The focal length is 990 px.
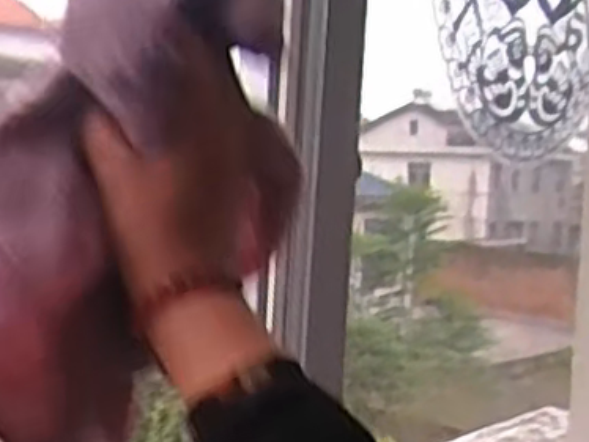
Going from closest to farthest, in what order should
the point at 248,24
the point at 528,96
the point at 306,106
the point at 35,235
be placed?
the point at 35,235 < the point at 248,24 < the point at 306,106 < the point at 528,96

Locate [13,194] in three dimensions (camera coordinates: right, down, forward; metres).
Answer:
(-0.116, -0.011, 0.402)

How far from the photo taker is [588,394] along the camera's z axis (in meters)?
1.145

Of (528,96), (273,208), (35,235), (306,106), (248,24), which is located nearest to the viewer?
(35,235)

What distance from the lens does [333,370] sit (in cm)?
60.1

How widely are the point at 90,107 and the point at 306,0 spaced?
0.588ft

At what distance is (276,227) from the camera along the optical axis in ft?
1.696

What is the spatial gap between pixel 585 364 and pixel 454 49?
1.747ft

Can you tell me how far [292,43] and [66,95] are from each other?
0.178 meters

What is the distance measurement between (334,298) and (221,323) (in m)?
0.192

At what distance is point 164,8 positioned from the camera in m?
0.408

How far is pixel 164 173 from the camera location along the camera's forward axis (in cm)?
42.1

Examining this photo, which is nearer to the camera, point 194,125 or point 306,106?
point 194,125

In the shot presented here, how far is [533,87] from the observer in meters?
0.834

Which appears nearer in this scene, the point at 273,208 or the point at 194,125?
the point at 194,125

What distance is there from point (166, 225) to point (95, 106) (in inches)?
2.50

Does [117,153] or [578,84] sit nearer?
[117,153]

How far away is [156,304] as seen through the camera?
417 mm

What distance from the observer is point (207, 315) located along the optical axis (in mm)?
409

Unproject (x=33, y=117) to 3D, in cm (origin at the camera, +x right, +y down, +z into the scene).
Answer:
(-11.3, -4.5, 42.2)

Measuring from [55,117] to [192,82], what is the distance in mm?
62

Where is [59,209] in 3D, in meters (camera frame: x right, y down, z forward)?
(-0.098, -0.005, 0.407)

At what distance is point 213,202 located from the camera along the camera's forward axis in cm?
43.7
